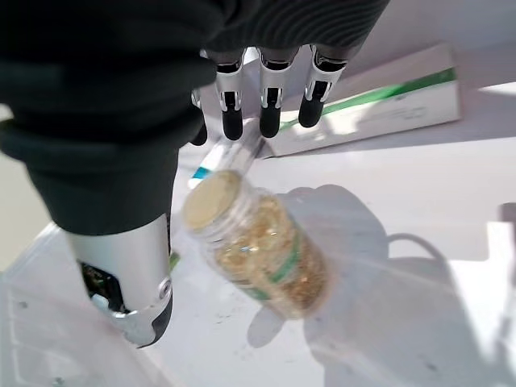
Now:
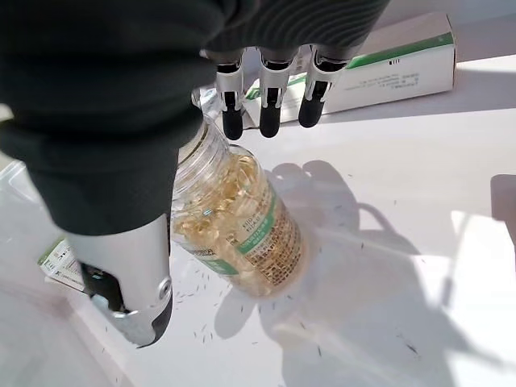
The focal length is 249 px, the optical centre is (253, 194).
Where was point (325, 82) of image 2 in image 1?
on the gripper
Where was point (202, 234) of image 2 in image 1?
[240, 267]
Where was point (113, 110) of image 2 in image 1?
on the gripper
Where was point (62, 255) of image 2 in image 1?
hidden
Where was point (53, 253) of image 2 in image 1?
hidden
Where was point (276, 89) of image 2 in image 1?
on the gripper
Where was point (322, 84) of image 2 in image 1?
on the gripper
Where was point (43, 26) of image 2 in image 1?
on the gripper
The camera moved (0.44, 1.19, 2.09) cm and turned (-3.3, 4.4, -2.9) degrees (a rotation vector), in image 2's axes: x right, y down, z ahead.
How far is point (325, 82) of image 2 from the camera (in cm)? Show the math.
Same point in image 1: it moves with the camera, so can't triangulate
Estimated depth ≈ 12.0 cm
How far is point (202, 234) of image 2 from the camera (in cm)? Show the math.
Same point in image 1: (240, 267)
Lens distortion: small
Corrected for the turn = (240, 267) rotated by (3.3, -4.4, 2.9) degrees = (218, 251)
Shift in y = 251 - 234 = 17 px
Pixels from centre = 251 - 194 = 57 px
Depth = (focal length · move down - pixels from centre · move ahead) / shift = (249 · 1.19 - 57 · 2.09) / 17 = (296.31 - 119.13) / 17 = 177.18 / 17 = 10.4 cm
